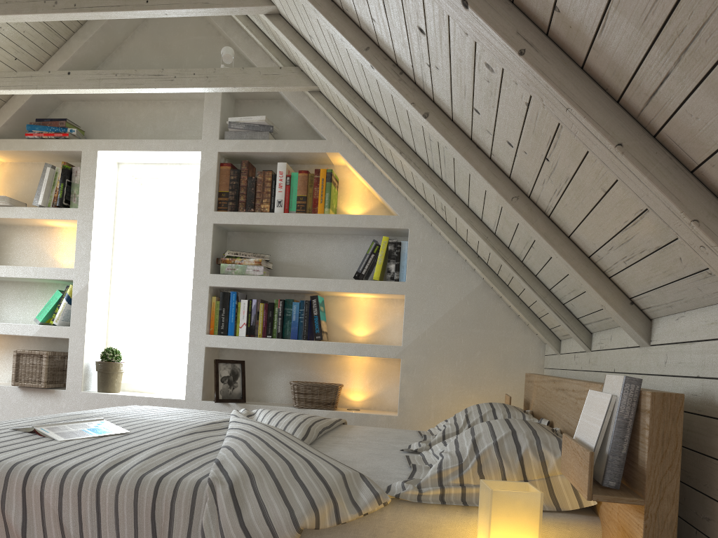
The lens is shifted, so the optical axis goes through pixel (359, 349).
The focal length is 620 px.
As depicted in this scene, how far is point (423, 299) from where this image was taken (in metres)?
3.07

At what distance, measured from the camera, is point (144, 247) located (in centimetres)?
371

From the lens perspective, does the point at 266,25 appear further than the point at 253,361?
No

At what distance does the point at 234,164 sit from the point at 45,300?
4.54 feet

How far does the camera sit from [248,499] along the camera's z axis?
48.2 inches

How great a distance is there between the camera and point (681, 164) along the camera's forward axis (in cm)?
74

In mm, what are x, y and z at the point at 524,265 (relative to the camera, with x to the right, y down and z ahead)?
(520, -261, 1935)

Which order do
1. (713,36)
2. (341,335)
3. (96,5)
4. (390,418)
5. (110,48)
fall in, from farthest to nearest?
1. (110,48)
2. (341,335)
3. (390,418)
4. (96,5)
5. (713,36)

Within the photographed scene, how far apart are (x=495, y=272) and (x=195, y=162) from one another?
1.91 meters

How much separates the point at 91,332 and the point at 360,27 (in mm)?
2573

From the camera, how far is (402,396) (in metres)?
3.07

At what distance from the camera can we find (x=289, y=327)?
10.6 feet

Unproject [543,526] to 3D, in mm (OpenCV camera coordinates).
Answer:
(362, 349, 1212)

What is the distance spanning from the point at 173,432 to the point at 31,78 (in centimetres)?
206

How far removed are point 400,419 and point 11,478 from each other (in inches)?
78.1

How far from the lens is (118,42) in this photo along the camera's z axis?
357cm

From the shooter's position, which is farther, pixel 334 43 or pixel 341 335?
pixel 341 335

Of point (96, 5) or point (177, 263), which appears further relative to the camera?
point (177, 263)

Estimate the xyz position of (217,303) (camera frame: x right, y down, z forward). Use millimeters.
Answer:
(-757, -242, 3286)

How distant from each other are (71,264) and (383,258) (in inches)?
73.7

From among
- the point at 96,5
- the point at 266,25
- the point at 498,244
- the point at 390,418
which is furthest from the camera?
the point at 390,418

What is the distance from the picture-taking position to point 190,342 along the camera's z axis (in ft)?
10.7

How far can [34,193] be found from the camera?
366 cm
